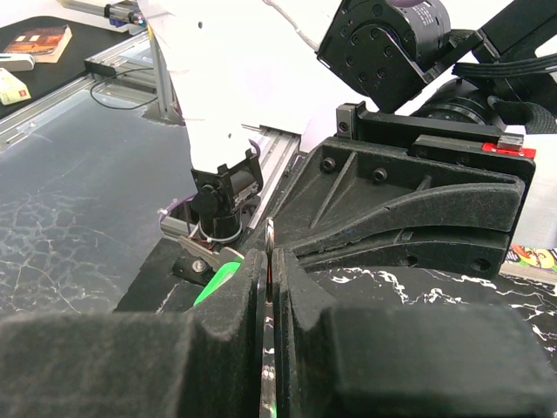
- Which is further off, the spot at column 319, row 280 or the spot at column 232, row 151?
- the spot at column 319, row 280
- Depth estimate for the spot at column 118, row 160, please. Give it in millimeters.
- 642 mm
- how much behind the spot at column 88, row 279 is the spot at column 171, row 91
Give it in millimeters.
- 282 mm
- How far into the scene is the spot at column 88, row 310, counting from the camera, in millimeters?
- 425 mm
